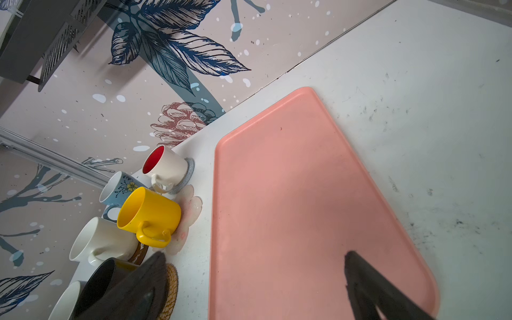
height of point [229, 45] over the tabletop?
Approx. 125mm
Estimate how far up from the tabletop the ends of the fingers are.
Approx. 167mm
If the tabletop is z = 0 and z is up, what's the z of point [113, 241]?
Approx. 73mm
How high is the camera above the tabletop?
Approx. 256mm
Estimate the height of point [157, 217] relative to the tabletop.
Approx. 63mm
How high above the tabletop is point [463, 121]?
Approx. 0mm
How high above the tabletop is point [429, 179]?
Approx. 0mm
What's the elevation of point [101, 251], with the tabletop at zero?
Approx. 87mm
